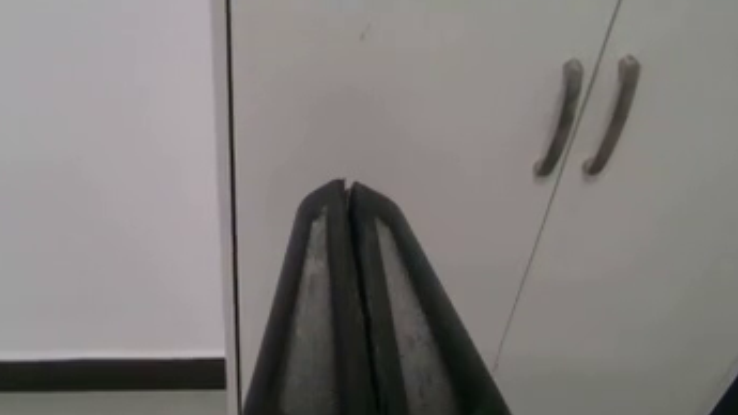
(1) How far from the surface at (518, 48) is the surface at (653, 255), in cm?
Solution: The distance is about 25.7 centimetres.
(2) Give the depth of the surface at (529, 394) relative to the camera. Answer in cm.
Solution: Depth: 75.8 centimetres.
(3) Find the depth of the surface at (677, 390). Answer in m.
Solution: I'd say 0.781 metres.
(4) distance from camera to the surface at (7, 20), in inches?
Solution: Roughly 28.0 inches from the viewpoint.
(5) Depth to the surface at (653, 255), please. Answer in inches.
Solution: Maybe 25.4 inches.
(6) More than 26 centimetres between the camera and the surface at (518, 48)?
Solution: yes
